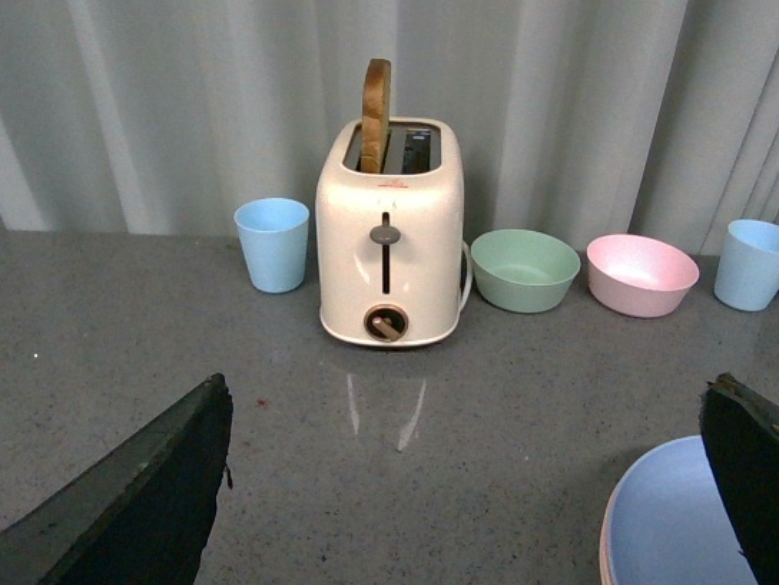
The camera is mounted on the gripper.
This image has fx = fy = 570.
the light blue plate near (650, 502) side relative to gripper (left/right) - Right.
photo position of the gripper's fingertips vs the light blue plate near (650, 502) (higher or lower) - Higher.
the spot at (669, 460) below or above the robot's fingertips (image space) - Below.
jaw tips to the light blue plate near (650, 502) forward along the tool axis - 7.1 in.
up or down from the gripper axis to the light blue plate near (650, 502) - Down.
